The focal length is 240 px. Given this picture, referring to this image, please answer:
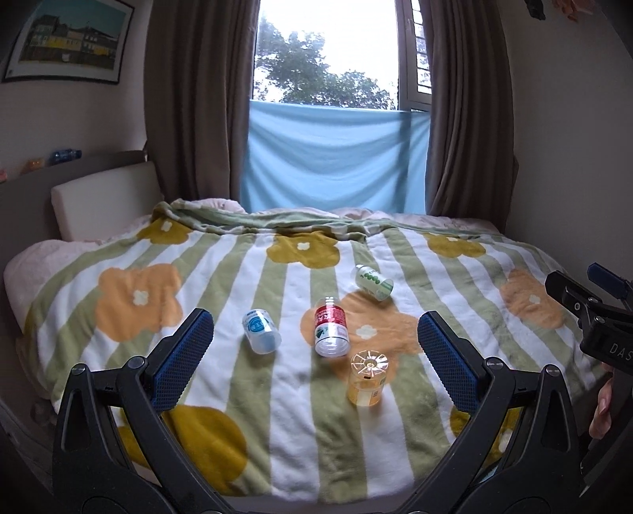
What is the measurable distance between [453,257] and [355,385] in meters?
0.601

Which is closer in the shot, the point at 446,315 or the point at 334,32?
the point at 446,315

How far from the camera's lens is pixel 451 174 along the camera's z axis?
44.58 inches

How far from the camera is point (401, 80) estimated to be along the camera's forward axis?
3.702ft

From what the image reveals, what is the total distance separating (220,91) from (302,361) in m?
1.147

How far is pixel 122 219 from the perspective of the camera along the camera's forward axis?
31.58 inches

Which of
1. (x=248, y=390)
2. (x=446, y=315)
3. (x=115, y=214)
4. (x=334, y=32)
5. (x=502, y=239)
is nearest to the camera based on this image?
(x=248, y=390)

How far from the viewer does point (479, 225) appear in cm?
111.0

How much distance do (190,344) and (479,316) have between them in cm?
62.9

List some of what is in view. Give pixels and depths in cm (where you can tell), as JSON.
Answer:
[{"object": "headboard", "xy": [26, 205]}, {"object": "blue cloth", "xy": [336, 158], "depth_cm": 129.4}, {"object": "striped flower blanket", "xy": [277, 395], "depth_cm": 33.0}, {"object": "clear amber plastic cup", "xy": [366, 378]}]

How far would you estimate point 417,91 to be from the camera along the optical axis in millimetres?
1155

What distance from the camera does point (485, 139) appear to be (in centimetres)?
105.4

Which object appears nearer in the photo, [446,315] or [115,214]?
[446,315]

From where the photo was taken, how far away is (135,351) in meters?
0.345

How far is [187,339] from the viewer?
0.085 meters

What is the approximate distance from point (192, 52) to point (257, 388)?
4.617ft

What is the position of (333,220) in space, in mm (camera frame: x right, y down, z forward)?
(66, -86, 954)

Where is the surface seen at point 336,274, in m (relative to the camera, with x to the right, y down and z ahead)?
(0.055, 0.092, 0.694)
